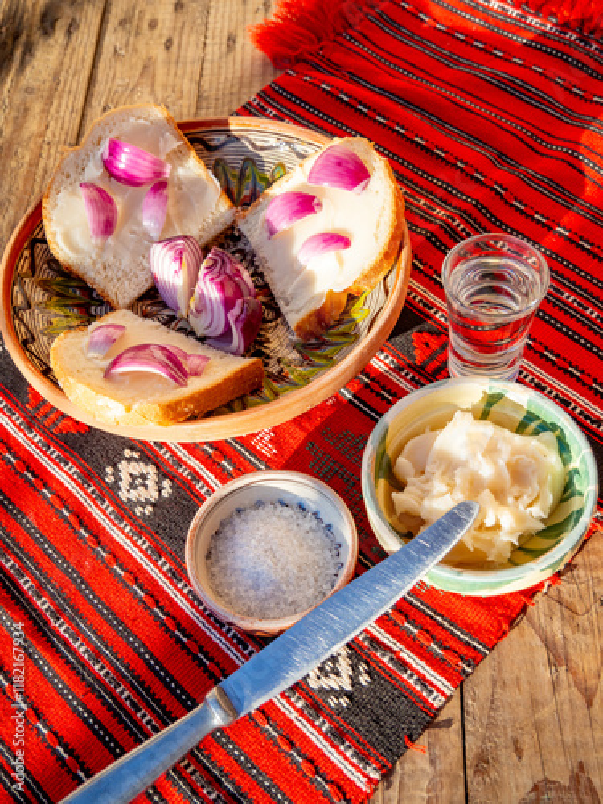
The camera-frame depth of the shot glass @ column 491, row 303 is 592 millimeters.
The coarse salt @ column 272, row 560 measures 60 millimeters across.
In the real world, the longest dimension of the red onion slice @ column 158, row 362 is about 45 millimeters.
